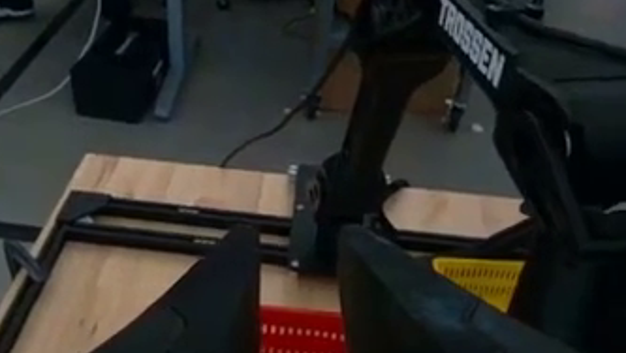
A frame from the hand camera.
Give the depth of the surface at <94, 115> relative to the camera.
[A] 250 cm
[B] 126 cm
[A] 250 cm

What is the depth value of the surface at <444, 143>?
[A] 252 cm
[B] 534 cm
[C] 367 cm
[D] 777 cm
[A] 252 cm

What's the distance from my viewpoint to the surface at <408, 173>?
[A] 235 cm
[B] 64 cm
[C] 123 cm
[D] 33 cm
[A] 235 cm

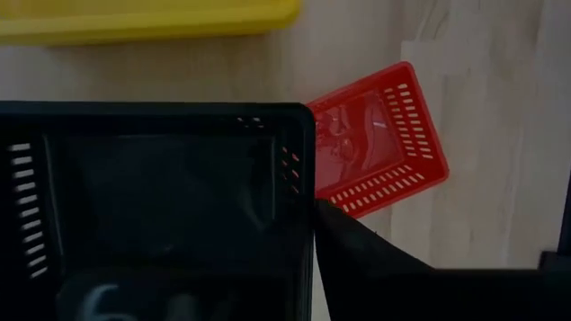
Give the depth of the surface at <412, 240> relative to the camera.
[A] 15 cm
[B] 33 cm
[B] 33 cm

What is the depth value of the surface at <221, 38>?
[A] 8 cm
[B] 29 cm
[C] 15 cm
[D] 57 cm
[B] 29 cm

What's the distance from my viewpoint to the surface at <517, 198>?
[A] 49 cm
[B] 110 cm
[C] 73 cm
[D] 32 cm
[D] 32 cm

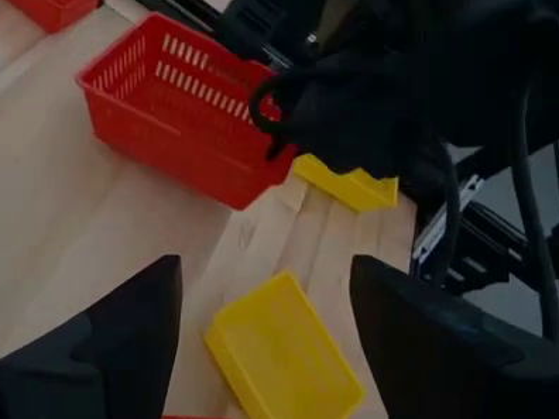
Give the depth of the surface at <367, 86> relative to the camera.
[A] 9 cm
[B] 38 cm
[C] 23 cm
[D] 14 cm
[C] 23 cm

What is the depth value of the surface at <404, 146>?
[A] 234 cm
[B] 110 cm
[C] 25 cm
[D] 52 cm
[C] 25 cm

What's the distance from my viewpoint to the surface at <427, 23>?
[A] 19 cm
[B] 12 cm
[A] 19 cm

